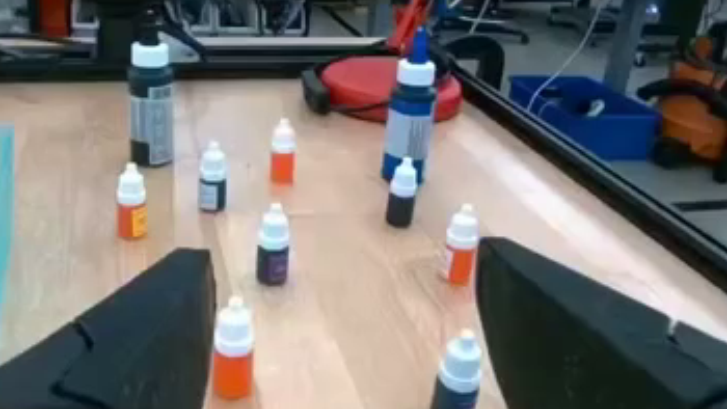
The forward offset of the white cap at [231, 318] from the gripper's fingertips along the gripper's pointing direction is 6.3 inches.
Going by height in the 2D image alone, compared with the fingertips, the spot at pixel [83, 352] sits lower.
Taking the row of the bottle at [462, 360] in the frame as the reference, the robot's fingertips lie above it.
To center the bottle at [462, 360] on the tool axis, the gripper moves 2.6 inches to the right and 5.2 inches down.
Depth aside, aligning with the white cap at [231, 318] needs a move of 1.4 inches to the left and 4.8 inches down.
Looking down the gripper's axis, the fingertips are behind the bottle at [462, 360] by 5.6 inches.
